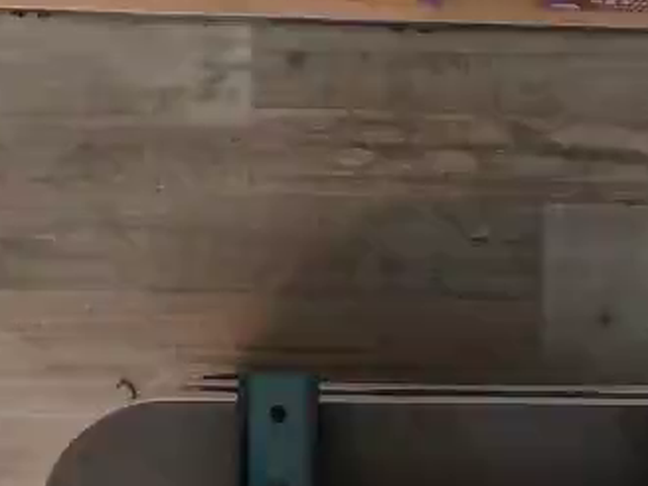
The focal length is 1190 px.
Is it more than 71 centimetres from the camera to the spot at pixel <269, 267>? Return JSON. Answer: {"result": true}
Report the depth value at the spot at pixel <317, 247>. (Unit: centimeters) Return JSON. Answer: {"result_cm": 99.7}
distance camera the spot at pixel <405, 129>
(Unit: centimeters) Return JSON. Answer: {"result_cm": 98.7}
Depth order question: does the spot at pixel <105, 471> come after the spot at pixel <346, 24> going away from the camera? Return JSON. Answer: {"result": false}
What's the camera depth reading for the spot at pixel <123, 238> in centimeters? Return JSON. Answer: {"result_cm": 101.5}
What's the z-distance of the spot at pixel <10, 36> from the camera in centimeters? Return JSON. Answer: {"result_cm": 102.1}
